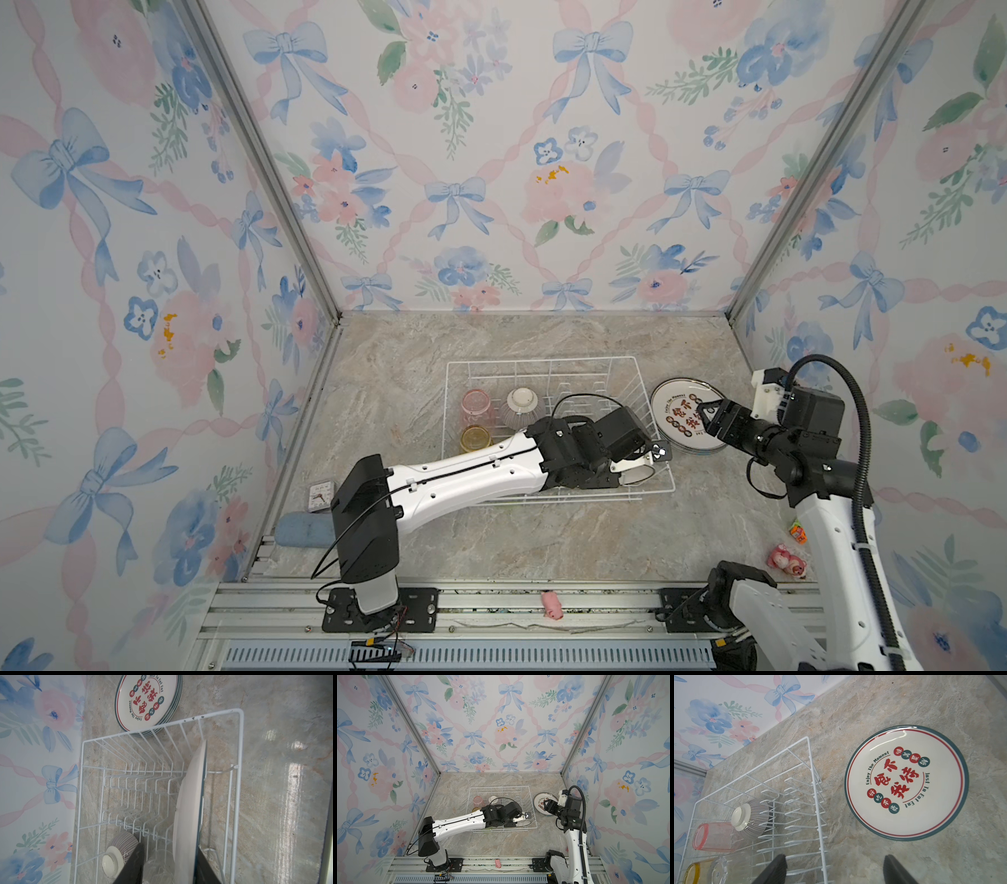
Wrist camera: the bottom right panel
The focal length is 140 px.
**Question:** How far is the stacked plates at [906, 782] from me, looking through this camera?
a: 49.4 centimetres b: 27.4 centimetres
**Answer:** b

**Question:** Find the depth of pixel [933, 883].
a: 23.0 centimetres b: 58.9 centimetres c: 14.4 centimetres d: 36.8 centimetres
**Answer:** a

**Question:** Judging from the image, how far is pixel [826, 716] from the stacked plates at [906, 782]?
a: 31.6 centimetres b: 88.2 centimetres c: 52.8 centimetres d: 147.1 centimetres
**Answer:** a

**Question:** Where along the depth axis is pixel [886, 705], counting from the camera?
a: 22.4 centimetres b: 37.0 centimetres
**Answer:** b

